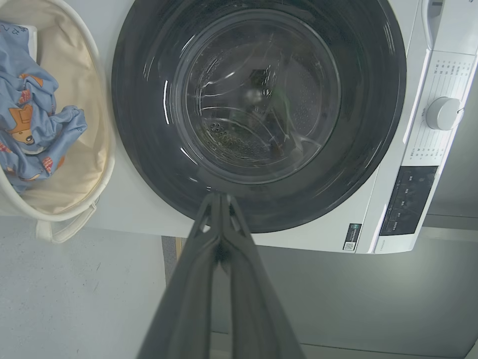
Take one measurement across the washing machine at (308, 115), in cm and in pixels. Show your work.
True size ≈ 62.6 cm
Endpoints: (112, 97), (455, 130)
Apparent size = √((455 − 112)² + (130 − 97)²) = 345 px
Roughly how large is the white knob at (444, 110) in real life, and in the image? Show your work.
True size ≈ 5.5 cm
Endpoints: (442, 129), (447, 97)
Apparent size = √((447 − 442)² + (129 − 97)²) = 32 px
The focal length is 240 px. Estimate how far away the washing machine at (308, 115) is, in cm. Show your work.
Depth = focal length × true size ÷ apparent size = 240 × 62.6 ÷ 345 = 43.5 cm
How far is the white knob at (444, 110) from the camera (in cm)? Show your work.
Depth = focal length × true size ÷ apparent size = 240 × 5.5 ÷ 32 = 41.2 cm
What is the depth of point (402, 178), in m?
0.466
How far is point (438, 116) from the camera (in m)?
0.412
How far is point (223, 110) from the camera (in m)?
0.498
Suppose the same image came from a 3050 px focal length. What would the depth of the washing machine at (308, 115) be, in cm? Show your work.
Depth = focal length × true size ÷ apparent size = 3050 × 62.6 ÷ 345 = 553.4 cm
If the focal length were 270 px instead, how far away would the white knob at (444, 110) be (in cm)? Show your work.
Depth = focal length × true size ÷ apparent size = 270 × 5.5 ÷ 32 = 46.4 cm
